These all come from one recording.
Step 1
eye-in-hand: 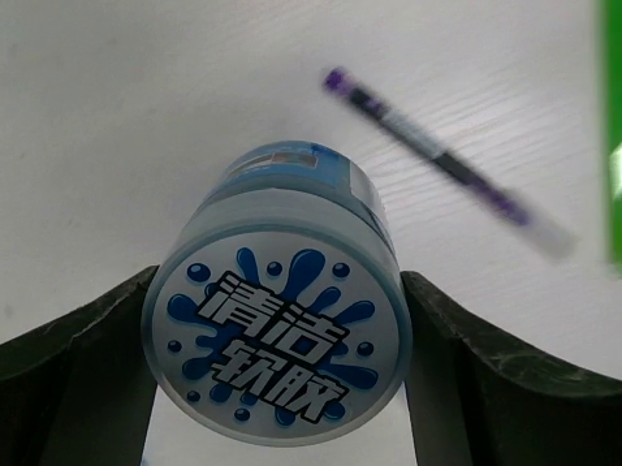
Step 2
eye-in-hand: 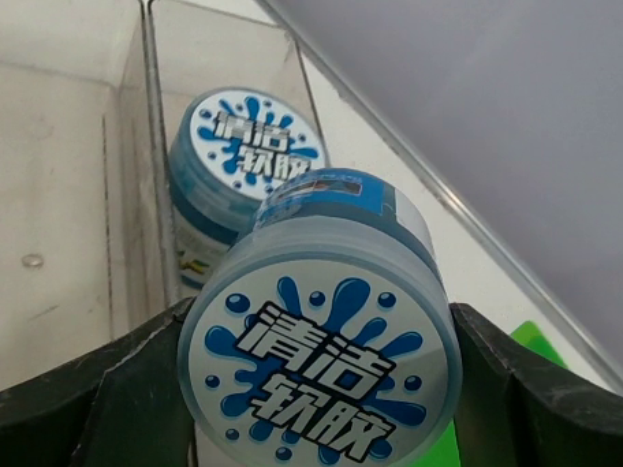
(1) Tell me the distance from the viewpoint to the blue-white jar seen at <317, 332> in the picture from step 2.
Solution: approx. 11.2 centimeters
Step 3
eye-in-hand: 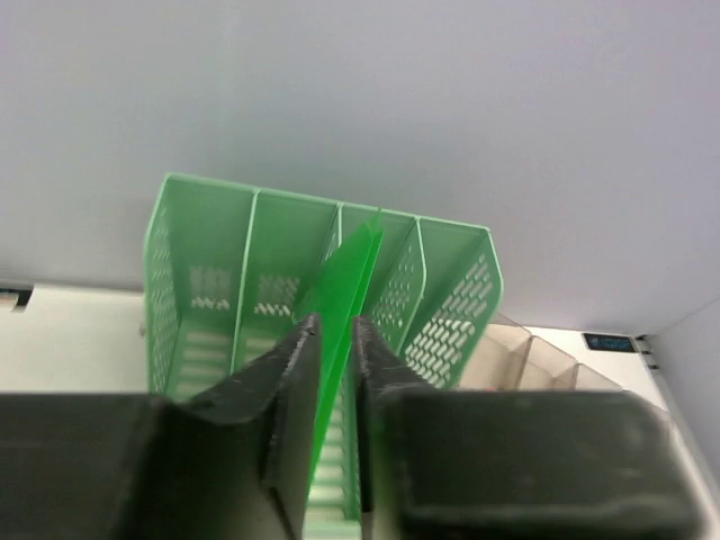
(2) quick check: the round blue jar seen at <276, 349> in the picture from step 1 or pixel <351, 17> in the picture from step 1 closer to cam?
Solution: the round blue jar seen at <276, 349> in the picture from step 1
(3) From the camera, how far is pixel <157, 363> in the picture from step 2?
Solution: approx. 11.0 centimeters
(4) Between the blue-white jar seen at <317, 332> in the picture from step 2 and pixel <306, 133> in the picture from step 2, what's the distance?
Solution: approx. 14.3 centimeters
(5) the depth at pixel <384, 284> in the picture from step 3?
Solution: approx. 50.7 centimeters
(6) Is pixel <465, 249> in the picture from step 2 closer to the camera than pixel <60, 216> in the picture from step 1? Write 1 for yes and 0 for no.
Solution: 0
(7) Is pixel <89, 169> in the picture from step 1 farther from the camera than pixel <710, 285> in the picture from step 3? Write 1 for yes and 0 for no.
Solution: 0
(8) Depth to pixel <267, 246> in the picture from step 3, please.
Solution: approx. 46.9 centimeters
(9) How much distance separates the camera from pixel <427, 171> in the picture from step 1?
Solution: approx. 23.6 centimeters
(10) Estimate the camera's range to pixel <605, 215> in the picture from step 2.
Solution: approx. 36.7 centimeters
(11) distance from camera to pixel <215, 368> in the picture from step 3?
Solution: approx. 58.0 centimeters
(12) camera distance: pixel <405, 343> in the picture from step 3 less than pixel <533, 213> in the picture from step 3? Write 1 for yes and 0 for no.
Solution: 0
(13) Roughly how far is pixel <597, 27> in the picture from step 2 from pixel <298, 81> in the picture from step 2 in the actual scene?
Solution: approx. 19.7 centimeters
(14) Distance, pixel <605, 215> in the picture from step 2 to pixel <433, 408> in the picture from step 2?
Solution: approx. 31.5 centimeters
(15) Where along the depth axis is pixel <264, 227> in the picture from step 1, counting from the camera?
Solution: approx. 10.5 centimeters
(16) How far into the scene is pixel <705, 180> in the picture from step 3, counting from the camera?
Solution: approx. 51.3 centimeters
